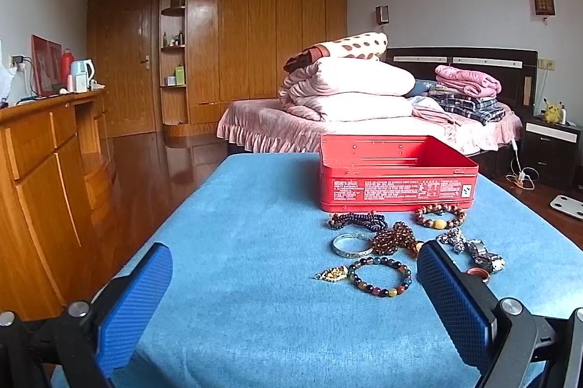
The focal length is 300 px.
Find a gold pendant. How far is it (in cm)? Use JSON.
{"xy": [334, 273], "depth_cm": 28.6}
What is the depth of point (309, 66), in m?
1.460
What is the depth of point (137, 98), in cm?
352.8
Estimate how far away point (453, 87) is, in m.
1.867
